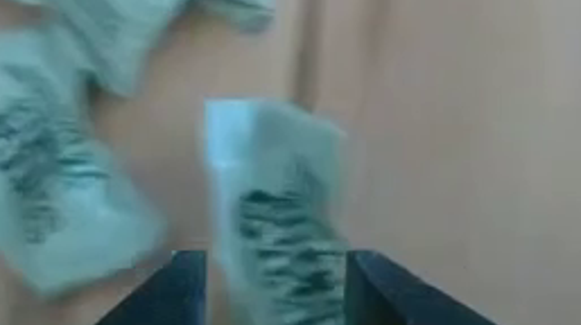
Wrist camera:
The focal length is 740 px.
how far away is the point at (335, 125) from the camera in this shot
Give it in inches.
5.3 inches.

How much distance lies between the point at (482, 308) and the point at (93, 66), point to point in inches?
3.1 inches.

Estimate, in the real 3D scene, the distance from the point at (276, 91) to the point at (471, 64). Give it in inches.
1.4 inches.

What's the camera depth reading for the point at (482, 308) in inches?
4.9 inches.

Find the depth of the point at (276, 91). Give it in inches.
5.3 inches.

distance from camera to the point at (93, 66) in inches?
5.1 inches.

